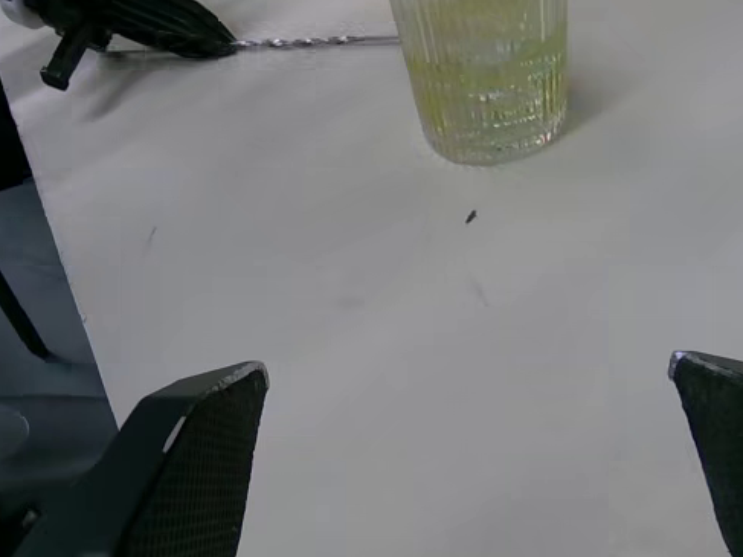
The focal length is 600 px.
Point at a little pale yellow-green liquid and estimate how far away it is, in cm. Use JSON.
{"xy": [485, 41], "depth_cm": 22.0}
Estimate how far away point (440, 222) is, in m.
0.253
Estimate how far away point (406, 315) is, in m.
0.230
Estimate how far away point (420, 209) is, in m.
0.259
